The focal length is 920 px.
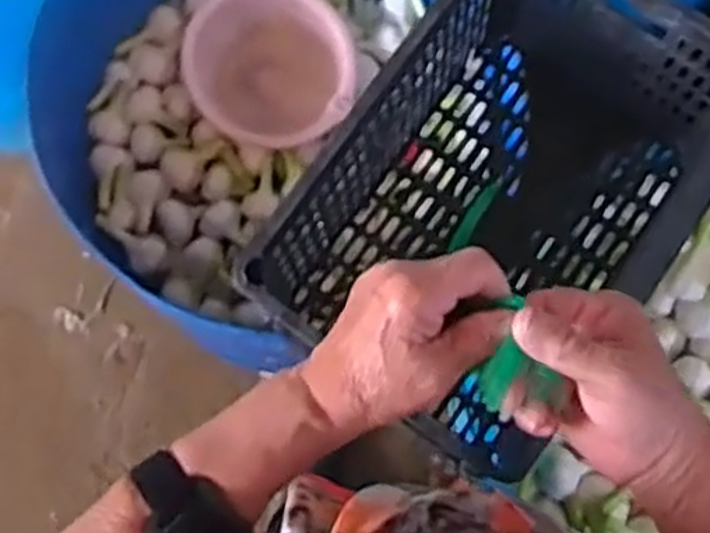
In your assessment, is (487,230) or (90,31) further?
(90,31)

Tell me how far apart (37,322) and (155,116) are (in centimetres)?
43.4

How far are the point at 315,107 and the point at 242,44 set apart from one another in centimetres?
12.9

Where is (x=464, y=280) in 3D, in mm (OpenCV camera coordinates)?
(53, 7, 445)

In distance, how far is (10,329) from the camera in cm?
147.9

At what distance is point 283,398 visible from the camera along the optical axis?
44.7 centimetres

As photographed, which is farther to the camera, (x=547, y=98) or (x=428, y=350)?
(x=547, y=98)

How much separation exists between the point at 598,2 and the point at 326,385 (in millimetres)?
588

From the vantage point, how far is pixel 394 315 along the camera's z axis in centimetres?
43.1

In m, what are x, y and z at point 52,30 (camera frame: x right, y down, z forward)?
(-0.356, -0.278, 1.103)

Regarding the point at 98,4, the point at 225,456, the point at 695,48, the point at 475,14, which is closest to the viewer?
the point at 225,456

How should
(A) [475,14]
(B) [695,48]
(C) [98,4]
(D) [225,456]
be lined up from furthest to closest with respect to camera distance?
(C) [98,4] > (A) [475,14] > (B) [695,48] > (D) [225,456]

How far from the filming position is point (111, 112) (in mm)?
1262

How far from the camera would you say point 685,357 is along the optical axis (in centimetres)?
107.9

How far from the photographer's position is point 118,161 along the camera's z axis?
4.116 ft

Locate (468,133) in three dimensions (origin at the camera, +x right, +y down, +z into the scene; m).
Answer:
(0.126, -0.147, 1.018)

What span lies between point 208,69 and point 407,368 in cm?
91.2

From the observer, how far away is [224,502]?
42.9 cm

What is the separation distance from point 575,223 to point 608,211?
39 millimetres

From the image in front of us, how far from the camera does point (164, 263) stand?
122.6 cm

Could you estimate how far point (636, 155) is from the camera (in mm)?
1014

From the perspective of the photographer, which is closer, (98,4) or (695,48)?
(695,48)

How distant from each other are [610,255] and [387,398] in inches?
23.82
